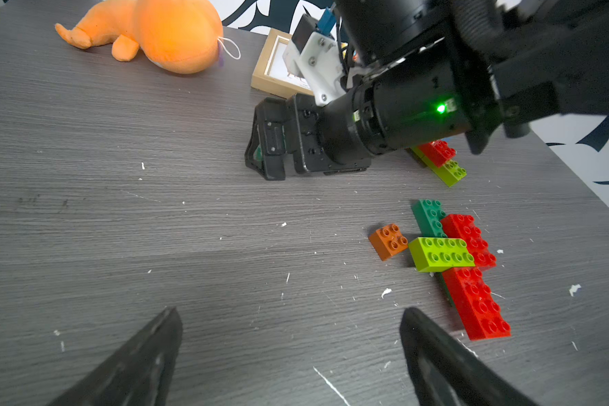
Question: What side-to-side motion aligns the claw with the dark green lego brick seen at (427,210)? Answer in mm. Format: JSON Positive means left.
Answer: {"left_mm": -195}

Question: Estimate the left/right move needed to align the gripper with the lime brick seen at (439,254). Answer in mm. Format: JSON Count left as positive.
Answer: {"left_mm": -170}

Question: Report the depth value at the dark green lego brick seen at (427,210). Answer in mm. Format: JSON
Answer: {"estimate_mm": 318}

